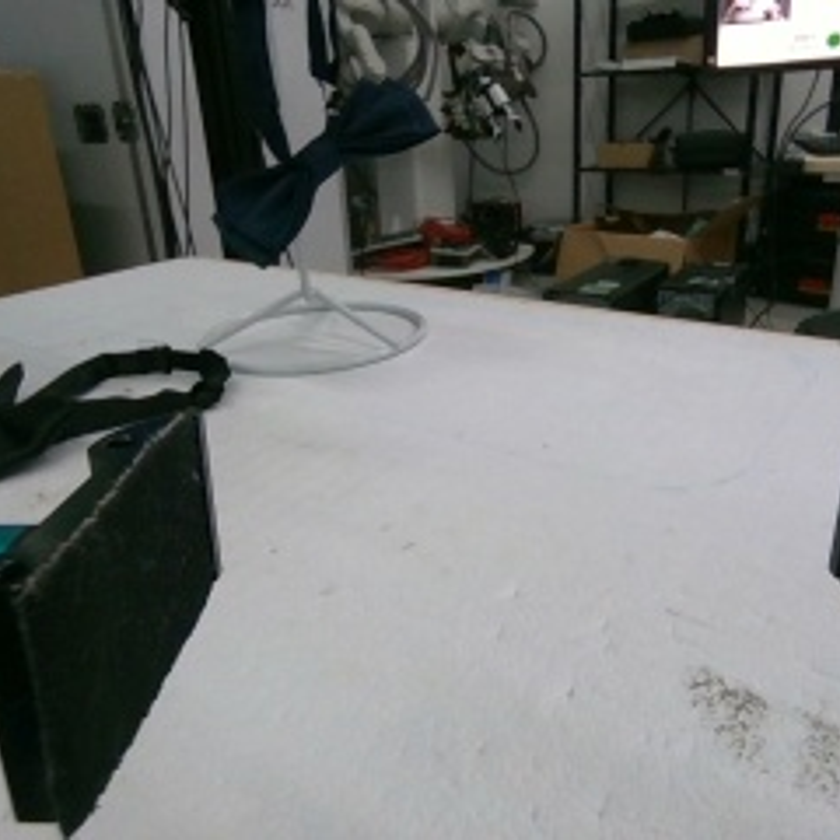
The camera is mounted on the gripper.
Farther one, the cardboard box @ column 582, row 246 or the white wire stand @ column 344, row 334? The cardboard box
